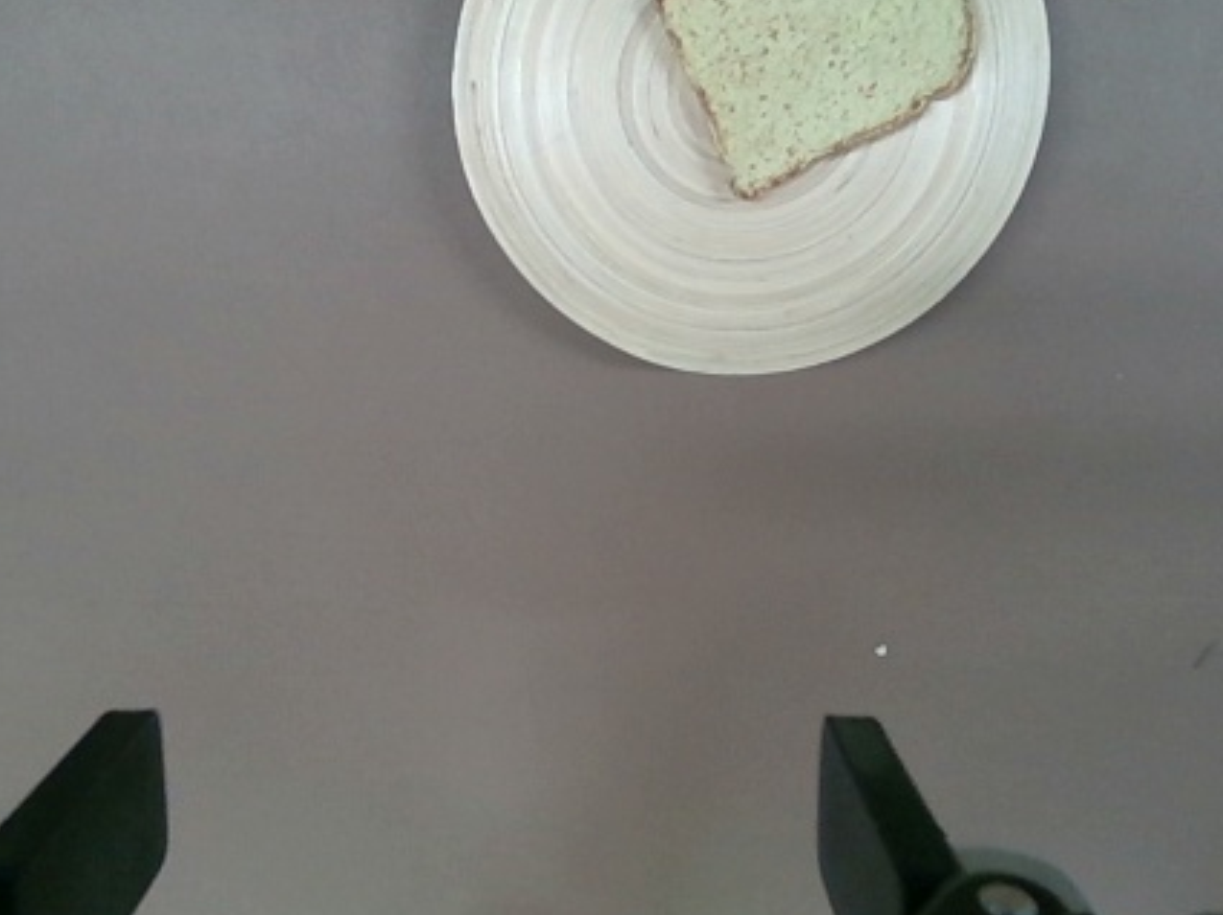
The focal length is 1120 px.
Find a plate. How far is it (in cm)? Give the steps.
Pixel: (594, 174)
Edges: (456, 71), (1048, 71)
Size in pixels = 1048 - 456 = 592 px
Actual size ≈ 30.4 cm
Distance = focal length · actual size / size in pixels = 1120 · 30.4 / 592 = 57.5 cm
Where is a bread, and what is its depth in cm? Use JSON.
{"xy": [818, 44], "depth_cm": 57.2}
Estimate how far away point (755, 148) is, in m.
0.588
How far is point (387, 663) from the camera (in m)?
0.684
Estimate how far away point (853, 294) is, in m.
0.604
